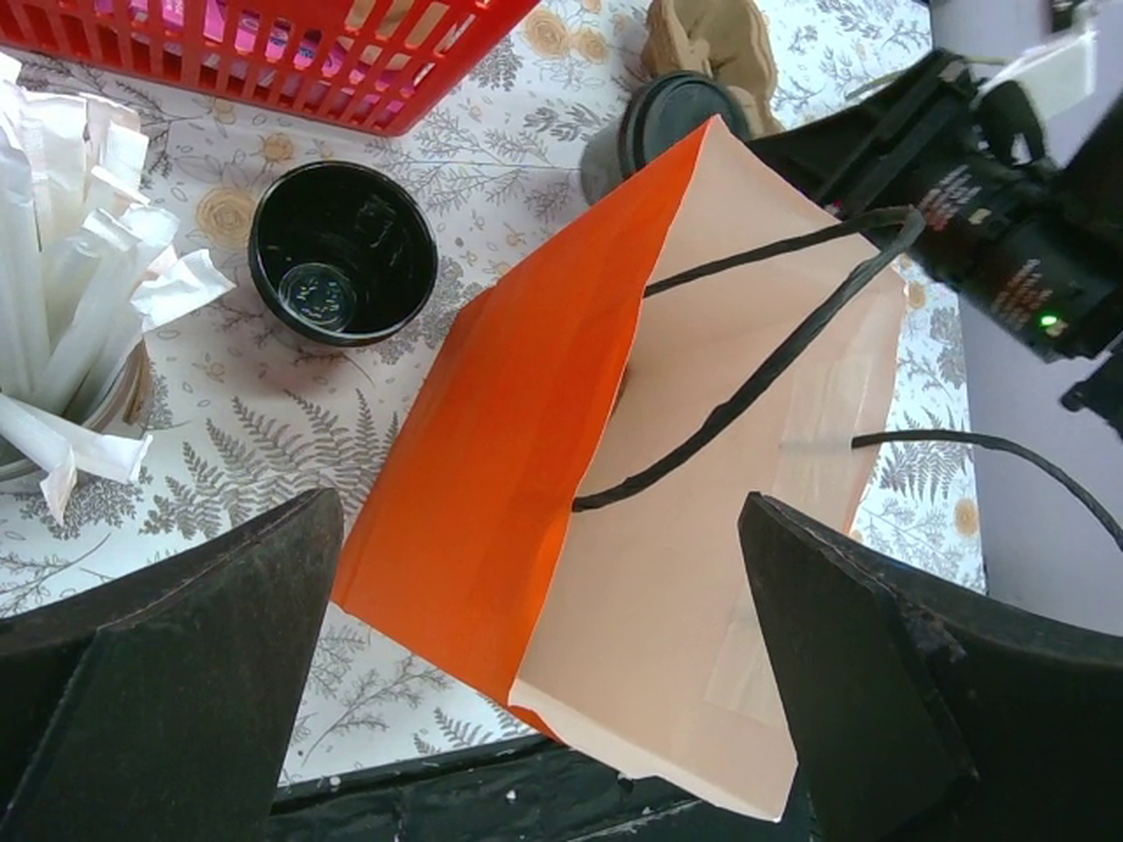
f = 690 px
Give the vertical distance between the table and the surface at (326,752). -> It's 0.0cm up.
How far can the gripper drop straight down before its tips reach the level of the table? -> I'd estimate 30.5cm.
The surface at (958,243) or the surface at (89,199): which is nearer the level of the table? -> The surface at (89,199) is lower.
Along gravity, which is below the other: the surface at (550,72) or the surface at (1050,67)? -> The surface at (550,72) is lower.
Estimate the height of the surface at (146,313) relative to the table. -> Its height is 19.8cm.
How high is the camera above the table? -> It's 43.9cm up.
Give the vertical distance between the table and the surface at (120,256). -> It's 21.3cm up.
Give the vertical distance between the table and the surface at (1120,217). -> It's 31.8cm up.
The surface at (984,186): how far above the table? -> It's 26.8cm up.
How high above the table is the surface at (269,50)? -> It's 7.2cm up.
